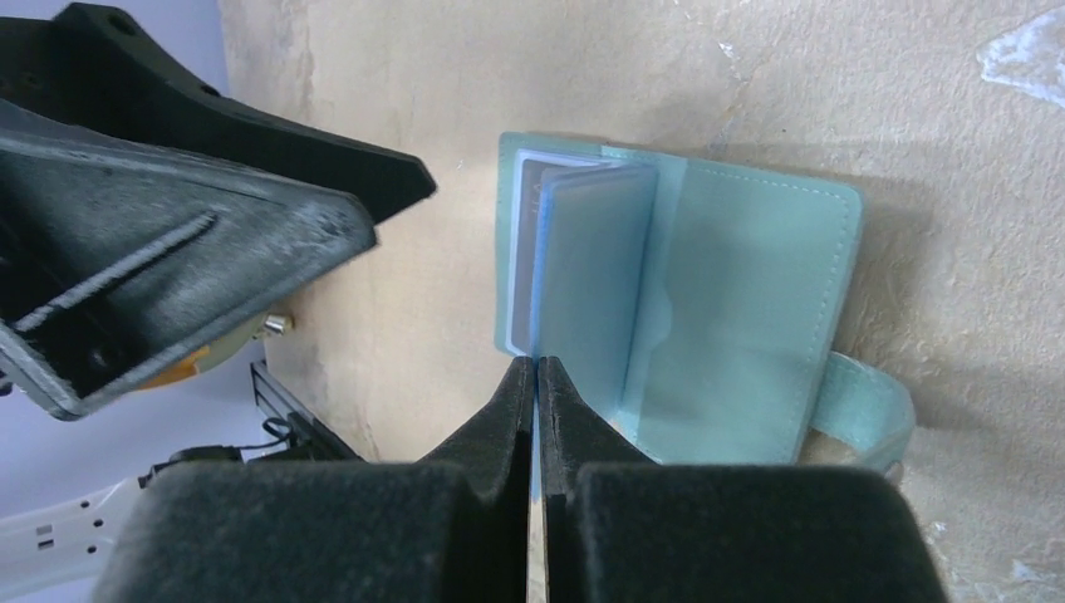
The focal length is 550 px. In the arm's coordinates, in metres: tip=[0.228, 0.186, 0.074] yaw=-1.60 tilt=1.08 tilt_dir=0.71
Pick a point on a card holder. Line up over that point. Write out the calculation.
Card holder: at (675, 258)
Where the gripper would land: (661, 337)
Error right in the image ≈ 0.004 m
Error up in the image ≈ 0.027 m
Image right, in the arm's axes = (cos(yaw), sin(yaw)) = (cos(-1.60), sin(-1.60)) = (-0.029, -1.000)
Image up, in the arm's axes = (-sin(yaw), cos(yaw)) = (1.000, -0.029)
Move = error right × image right + error up × image up = 0.004 × (-0.029, -1.000) + 0.027 × (1.000, -0.029) = (0.027, -0.005) m
Target = tip + move = (0.228, 0.186) + (0.027, -0.005) = (0.255, 0.181) m
Distance to move = √(0.027² + (-0.005)²) = 0.027 m
Lined up before moving (within 0.02 m)? 0.027 ≥ 0.02, so no
